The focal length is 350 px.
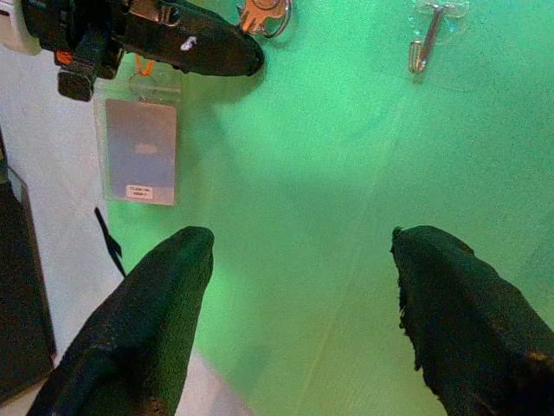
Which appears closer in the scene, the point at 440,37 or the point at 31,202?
the point at 440,37

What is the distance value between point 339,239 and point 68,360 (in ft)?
0.458

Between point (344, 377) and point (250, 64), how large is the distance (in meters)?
0.181

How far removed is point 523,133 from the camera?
12.0cm

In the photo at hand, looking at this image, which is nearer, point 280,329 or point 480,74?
point 480,74

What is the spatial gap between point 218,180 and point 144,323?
17.7 cm

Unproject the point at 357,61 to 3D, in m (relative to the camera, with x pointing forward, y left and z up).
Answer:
(0.153, -0.036, 0.062)

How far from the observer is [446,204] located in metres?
0.142

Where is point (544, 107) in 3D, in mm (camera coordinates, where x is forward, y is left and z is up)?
(115, -88, 31)

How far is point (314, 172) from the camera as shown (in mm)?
181

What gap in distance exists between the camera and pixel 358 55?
15.2 cm

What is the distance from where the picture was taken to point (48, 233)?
577 mm

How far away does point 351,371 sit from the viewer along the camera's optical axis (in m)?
0.196

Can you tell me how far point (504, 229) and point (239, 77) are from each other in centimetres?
15.1

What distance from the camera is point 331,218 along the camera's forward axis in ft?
0.593

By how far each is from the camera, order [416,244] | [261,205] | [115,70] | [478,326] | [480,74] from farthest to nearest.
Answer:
[261,205], [115,70], [480,74], [416,244], [478,326]

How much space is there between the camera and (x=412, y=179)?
0.488ft
